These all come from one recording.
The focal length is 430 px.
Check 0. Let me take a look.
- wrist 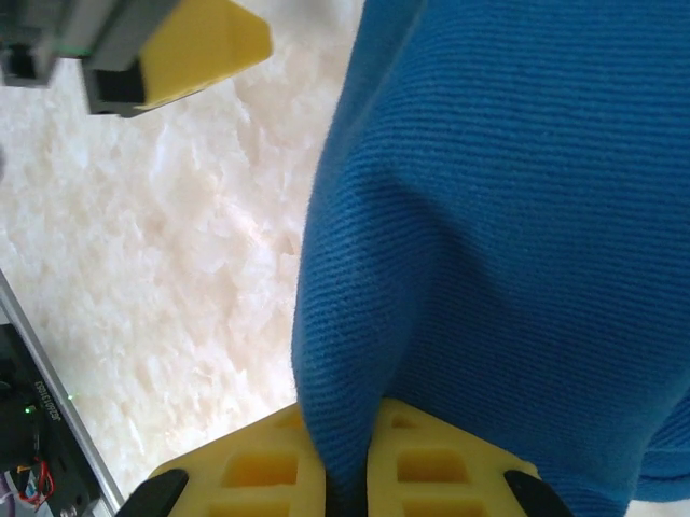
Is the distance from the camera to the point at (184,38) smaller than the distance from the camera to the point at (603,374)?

No

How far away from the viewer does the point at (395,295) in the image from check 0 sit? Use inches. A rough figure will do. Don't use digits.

Three inches

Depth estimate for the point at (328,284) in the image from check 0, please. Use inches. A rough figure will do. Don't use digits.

Three inches

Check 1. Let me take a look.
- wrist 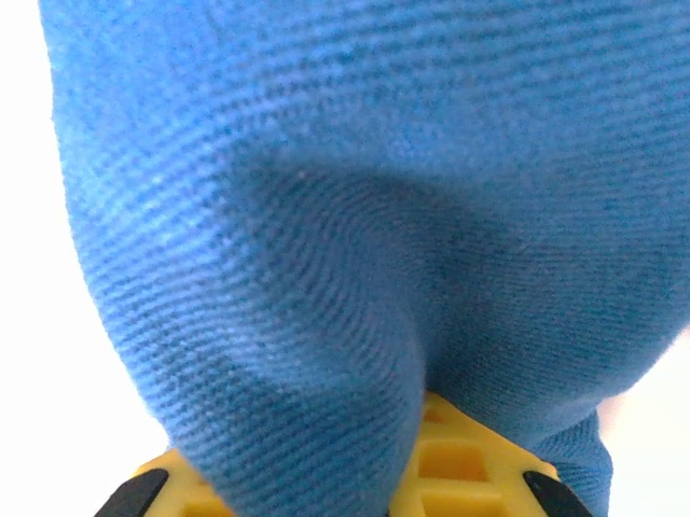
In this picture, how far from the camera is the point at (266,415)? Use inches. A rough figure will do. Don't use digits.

Two inches

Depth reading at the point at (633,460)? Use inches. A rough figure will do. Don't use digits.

Four inches

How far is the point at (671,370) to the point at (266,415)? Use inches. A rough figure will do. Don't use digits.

Four inches

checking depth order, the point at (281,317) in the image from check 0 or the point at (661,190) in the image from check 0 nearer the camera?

The point at (661,190) in the image from check 0

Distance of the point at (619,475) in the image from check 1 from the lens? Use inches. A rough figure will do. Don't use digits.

Five inches

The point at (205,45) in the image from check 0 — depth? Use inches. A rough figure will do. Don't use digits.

Seven inches

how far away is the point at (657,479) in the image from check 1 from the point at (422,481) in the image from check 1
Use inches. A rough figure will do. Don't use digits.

Four inches

